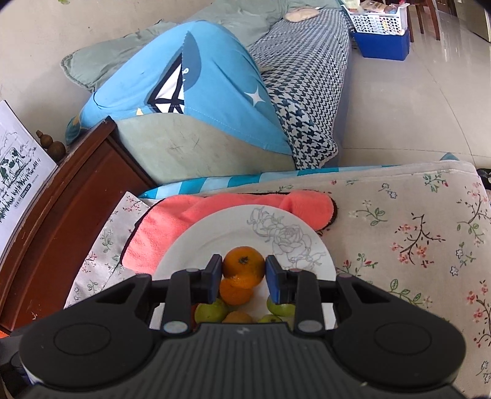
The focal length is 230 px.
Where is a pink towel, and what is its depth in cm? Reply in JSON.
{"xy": [169, 218], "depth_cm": 30.0}
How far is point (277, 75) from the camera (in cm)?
40.3
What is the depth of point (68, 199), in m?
0.32
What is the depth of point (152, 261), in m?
0.28
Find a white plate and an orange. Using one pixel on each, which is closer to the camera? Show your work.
White plate: pixel (272, 230), depth ≈ 22.6 cm
Orange: pixel (244, 266), depth ≈ 13.0 cm
Comparison: 13.0 < 22.6
Closer to the camera: orange
